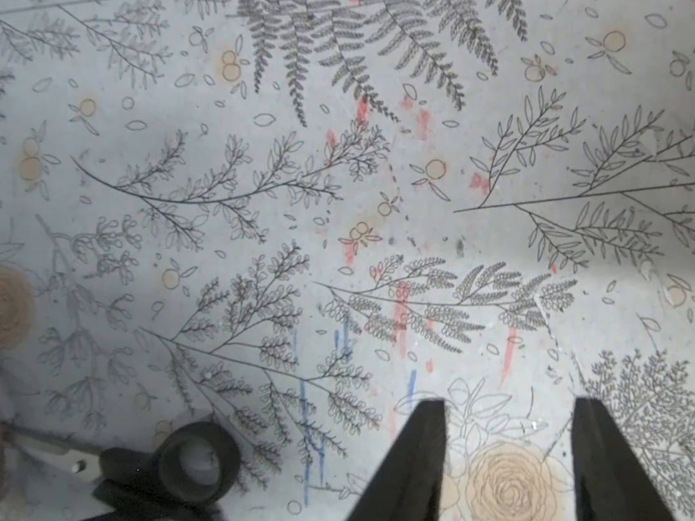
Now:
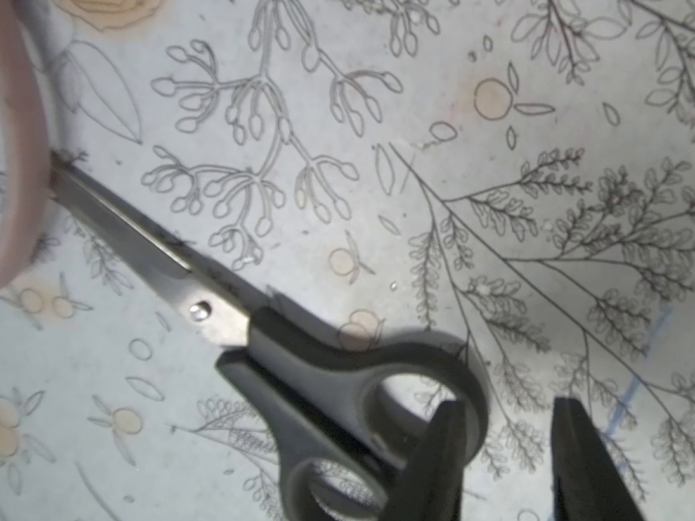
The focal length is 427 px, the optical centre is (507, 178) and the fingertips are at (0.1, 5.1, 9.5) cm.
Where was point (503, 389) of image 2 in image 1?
[242, 427]
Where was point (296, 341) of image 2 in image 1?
[131, 459]
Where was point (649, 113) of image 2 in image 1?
[235, 243]
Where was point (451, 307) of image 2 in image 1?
[198, 394]
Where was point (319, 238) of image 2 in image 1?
[127, 394]
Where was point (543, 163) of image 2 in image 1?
[204, 294]
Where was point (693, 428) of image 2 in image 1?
[344, 392]
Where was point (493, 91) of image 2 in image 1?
[169, 275]
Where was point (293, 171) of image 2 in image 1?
[104, 366]
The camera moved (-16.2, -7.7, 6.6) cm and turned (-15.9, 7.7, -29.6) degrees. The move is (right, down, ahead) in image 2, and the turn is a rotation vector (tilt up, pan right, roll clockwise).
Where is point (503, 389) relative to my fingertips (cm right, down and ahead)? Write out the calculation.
Match in image 1: (242, 427)
Lens distortion: small
Without the rotation = (242, 427) rotated by (15.9, -7.7, 29.6) degrees = (115, 134)
Parallax in x = 115 - 503 = -388 px
Pixels from centre = 115 - 507 = -392 px
Depth = (focal length · move right - pixels from centre · move ahead) / parallax = (427 · (-16.2) - (-392) · 6.6) / (-388) = (-6917.4 - (-2587.2)) / (-388) = -4330.2 / (-388) = 11.2 cm
Right of the camera ≈ -0.1 cm
Down from the camera ≈ 5.2 cm
Offset = (right, down, depth) - fingertips = (-0.1, 5.2, 11.2) - (0.1, 5.1, 9.5) = (-0.2, 0.1, 1.7) cm
Between the fingers? maybe
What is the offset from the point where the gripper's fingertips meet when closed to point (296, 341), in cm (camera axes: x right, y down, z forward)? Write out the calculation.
Match in image 1: (131, 459)
Lens distortion: small
Without the rotation = (131, 459) rotated by (15.9, -7.7, 29.6) degrees = (-19, 105)
Parallax in x = -19 - 296 = -315 px
Pixels from centre = -19 - 507 = -526 px
Depth = (focal length · move right - pixels from centre · move ahead) / parallax = (427 · (-16.2) - (-526) · 6.6) / (-315) = (-6917.4 - (-3471.6)) / (-315) = -3445.8 / (-315) = 10.9 cm
Right of the camera ≈ -5.4 cm
Down from the camera ≈ 3.9 cm
Offset = (right, down, depth) - fingertips = (-5.4, 3.9, 10.9) - (0.1, 5.1, 9.5) = (-5.5, -1.2, 1.4) cm
Between the fingers? no
